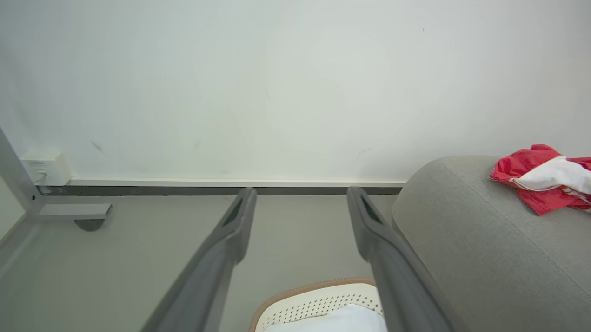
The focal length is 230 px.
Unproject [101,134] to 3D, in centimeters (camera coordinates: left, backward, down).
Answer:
(54.0, -62.1, -8.7)

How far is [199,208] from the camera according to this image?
745 millimetres

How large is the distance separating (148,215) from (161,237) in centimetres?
10.2

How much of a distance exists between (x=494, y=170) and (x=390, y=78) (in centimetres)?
37.2

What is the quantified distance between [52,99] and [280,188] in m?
0.679

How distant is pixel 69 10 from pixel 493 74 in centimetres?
117.2

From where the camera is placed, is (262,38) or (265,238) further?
(265,238)

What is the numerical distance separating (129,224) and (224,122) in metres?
0.409

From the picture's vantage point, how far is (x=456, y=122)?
823 mm

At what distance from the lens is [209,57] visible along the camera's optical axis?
570 mm

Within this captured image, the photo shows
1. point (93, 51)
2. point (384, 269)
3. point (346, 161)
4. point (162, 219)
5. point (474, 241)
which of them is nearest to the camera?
point (384, 269)

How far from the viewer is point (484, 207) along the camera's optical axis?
1.503 feet

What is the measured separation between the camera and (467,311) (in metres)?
0.446

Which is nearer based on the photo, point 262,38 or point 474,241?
point 474,241

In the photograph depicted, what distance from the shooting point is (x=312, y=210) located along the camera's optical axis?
822mm

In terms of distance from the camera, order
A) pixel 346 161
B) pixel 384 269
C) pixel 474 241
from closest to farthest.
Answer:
pixel 384 269, pixel 474 241, pixel 346 161

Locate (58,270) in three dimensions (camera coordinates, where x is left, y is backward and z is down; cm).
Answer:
(57.1, -50.7, 25.2)

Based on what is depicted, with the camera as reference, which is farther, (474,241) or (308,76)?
(308,76)

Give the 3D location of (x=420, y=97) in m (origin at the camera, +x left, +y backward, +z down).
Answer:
(-0.405, -0.739, -0.224)

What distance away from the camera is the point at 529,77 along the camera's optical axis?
765 millimetres

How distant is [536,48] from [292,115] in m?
0.834

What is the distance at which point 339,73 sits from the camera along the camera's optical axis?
25.66 inches

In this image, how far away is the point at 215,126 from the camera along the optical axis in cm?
67.0
